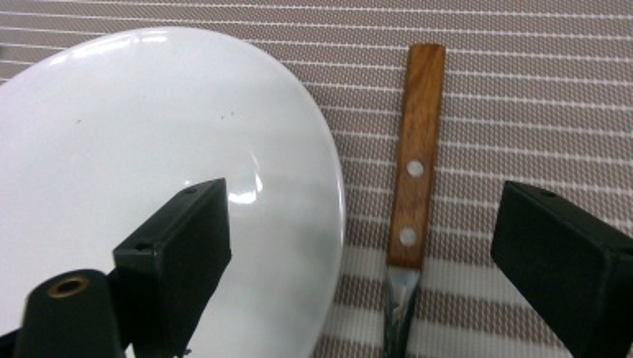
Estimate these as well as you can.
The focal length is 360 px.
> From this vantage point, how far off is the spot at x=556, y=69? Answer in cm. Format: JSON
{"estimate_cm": 15.6}
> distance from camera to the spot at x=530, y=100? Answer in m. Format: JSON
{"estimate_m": 0.152}
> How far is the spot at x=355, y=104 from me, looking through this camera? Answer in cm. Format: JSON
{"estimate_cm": 16.6}
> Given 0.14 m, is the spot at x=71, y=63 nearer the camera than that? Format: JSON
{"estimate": false}
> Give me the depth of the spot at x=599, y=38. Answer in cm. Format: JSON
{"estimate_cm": 15.9}
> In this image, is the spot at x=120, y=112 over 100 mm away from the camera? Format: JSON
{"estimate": true}
